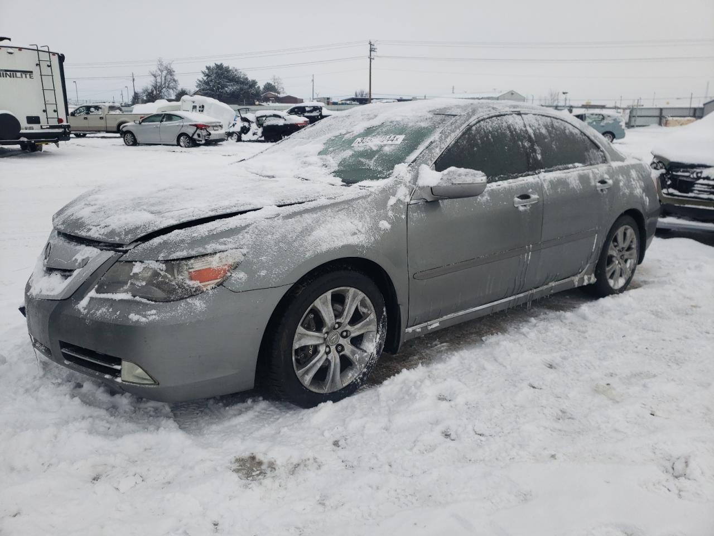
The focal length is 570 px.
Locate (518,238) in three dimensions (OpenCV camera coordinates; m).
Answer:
(1.07, -0.19, 3.77)

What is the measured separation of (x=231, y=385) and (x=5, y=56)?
1559cm

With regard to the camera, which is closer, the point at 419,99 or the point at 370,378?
the point at 370,378

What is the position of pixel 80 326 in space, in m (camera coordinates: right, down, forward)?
(-1.25, 0.27, 2.57)

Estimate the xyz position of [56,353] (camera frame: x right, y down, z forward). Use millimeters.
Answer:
(-1437, 407, 2719)

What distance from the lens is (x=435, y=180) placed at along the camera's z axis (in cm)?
325

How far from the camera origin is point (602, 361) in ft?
11.7

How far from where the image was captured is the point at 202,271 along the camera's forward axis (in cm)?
254

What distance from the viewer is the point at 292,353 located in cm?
279

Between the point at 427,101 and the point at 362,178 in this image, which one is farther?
the point at 427,101

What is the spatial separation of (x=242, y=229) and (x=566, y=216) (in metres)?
2.51

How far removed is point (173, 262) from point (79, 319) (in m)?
0.51

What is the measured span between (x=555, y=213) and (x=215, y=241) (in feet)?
8.20

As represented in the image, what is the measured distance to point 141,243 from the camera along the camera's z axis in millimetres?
2629

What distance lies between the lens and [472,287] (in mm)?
3566

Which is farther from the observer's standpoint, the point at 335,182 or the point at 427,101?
the point at 427,101

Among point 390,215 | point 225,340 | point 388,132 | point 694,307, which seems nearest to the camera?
point 225,340

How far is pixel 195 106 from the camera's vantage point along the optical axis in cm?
2692

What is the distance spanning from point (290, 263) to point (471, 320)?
6.68ft

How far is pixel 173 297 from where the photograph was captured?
2.49 m

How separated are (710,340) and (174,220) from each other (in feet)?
11.6

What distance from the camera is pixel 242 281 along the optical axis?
2.58 metres

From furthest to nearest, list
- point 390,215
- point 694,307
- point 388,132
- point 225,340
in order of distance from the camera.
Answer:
point 694,307 > point 388,132 > point 390,215 > point 225,340
